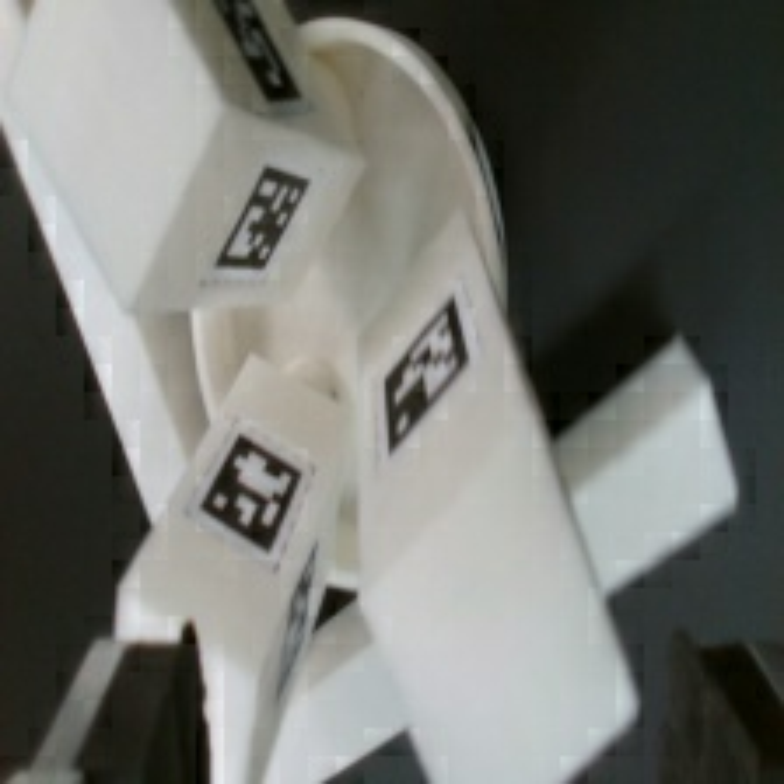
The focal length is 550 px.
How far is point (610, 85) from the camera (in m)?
0.173
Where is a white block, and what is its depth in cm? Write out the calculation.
Position in the image: (477, 582)
Endpoints: (362, 549), (557, 482)
Apparent size = sqrt((557 - 362)^2 + (549 - 482)^2) = 206 px
Actual size ≈ 3.5 cm
Depth = focal length * actual size / apparent size = 550 * 3.5 / 206 = 9.3 cm
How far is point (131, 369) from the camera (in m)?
0.188
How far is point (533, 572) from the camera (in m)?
0.092
